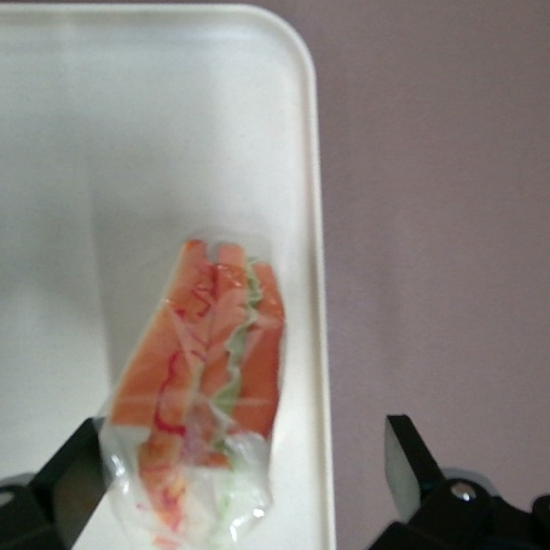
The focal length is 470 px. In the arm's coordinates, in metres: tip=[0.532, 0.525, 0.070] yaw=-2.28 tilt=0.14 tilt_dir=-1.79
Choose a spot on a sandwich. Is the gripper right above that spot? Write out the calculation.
Sandwich: at (207, 370)
Where the gripper would land: (252, 420)
Gap right in the picture ≈ -0.014 m
Gap up in the picture ≈ 0.020 m
Picture right, in the arm's axes = (cos(yaw), sin(yaw)) = (cos(-2.28), sin(-2.28)) = (-0.651, -0.759)
Picture up, in the arm's axes = (-sin(yaw), cos(yaw)) = (0.759, -0.651)
Move = gap right × picture right + gap up × picture up = -0.014 × (-0.651, -0.759) + 0.020 × (0.759, -0.651) = (0.024, -0.002) m
Target = tip + move = (0.532, 0.525) + (0.024, -0.002) = (0.556, 0.523) m
Length of the move = √(0.024² + (-0.002)²) = 0.024 m
Lined up (within 0.02 m)? 0.024 ≥ 0.02, so no
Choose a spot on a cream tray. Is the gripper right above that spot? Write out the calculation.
Cream tray: at (35, 151)
Where the gripper would land: (252, 420)
Gap right in the picture ≈ -0.094 m
Gap up in the picture ≈ 0.101 m
Picture right, in the arm's axes = (cos(yaw), sin(yaw)) = (cos(-2.28), sin(-2.28)) = (-0.651, -0.759)
Picture up, in the arm's axes = (-sin(yaw), cos(yaw)) = (0.759, -0.651)
Move = gap right × picture right + gap up × picture up = -0.094 × (-0.651, -0.759) + 0.101 × (0.759, -0.651) = (0.138, 0.006) m
Target = tip + move = (0.532, 0.525) + (0.138, 0.006) = (0.670, 0.531) m
Length of the move = √(0.138² + 0.006²) = 0.138 m
Lined up (within 0.02 m)? 0.138 ≥ 0.02, so no
